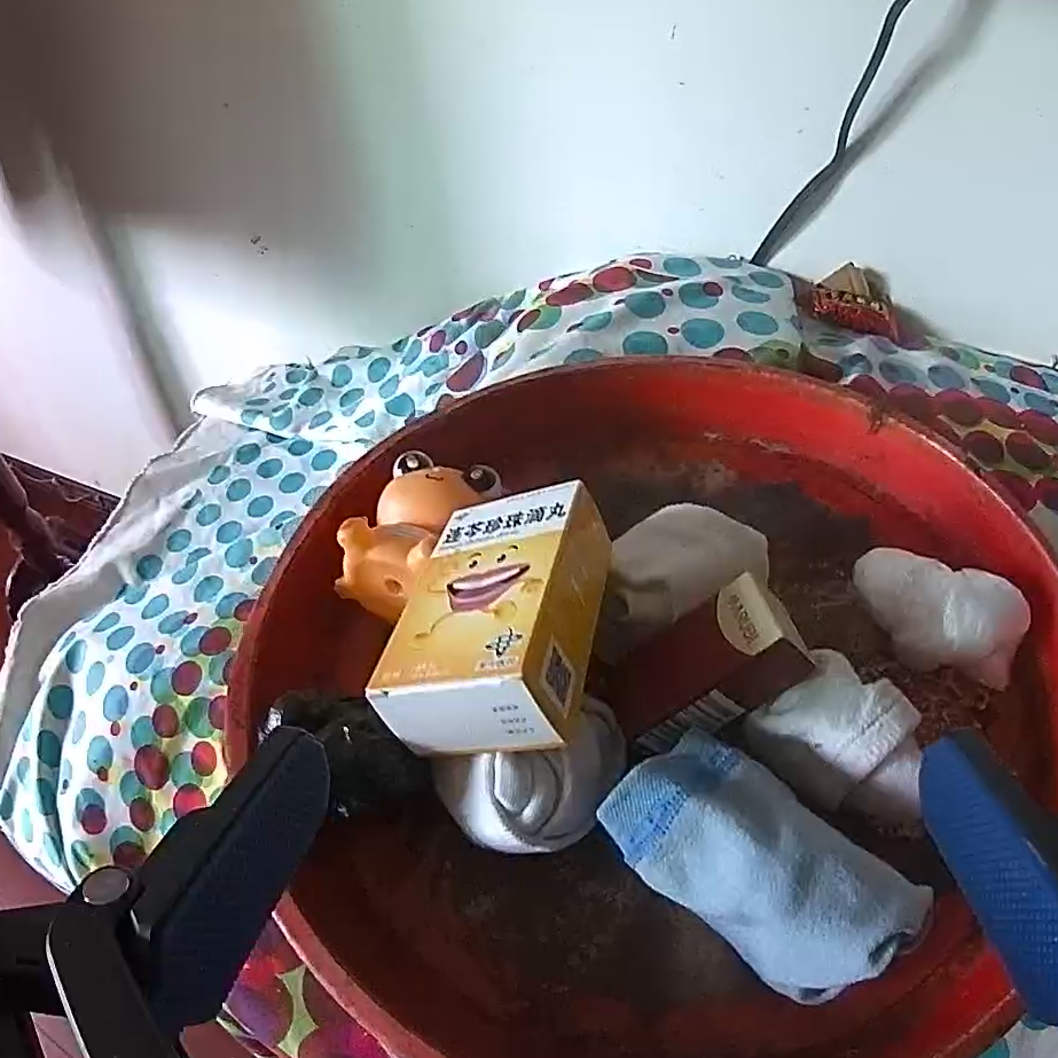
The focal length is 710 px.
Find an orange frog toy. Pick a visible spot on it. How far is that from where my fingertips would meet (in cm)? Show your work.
Where the fingertips would meet: at (621, 716), depth ≈ 13.1 cm
Orange frog toy: at (425, 494), depth ≈ 26.2 cm
Forward = object depth − fingertip depth = 26.2 − 13.1 = 13.1 cm
Right of the fingertips ≈ -7.5 cm
Down from the fingertips ≈ -4.9 cm
Total distance = √(forward² + right² + down²) = √(13.1² + (-7.5)² + (-4.9)²) = 15.9 cm
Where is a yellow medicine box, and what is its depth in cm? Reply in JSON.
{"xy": [483, 665], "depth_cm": 17.0}
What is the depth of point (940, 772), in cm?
10.3
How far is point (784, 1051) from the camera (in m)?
0.169
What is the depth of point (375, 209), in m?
0.495
